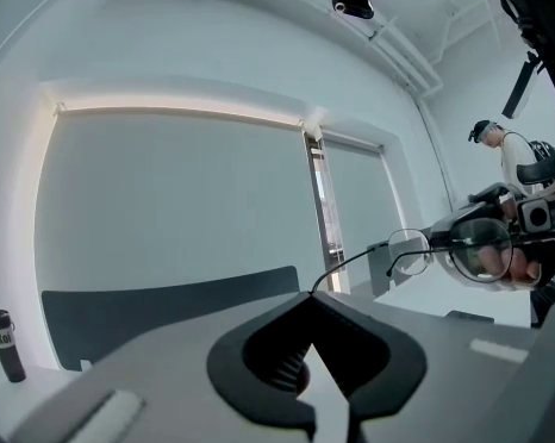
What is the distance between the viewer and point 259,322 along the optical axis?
0.264 feet

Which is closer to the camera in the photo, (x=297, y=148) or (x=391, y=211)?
(x=297, y=148)

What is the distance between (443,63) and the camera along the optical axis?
1150 millimetres

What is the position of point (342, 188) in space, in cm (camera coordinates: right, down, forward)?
(37.2, -19.0, 97.4)

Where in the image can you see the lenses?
[463, 251]

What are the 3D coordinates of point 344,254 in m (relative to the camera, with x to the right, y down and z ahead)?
(0.357, 0.182, 0.912)

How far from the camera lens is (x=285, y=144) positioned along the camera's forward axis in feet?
2.757

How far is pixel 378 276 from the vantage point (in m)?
0.710

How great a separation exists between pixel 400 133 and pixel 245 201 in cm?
130.1

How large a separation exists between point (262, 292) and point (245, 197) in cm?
37.7

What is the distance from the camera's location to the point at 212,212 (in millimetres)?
668

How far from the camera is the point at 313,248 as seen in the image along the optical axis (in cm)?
80.0

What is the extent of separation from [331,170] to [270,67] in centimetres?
64.3

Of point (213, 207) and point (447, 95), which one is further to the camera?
point (447, 95)

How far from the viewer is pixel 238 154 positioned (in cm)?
74.5

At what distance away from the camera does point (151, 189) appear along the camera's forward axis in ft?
1.971

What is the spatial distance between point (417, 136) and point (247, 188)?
167.6 cm
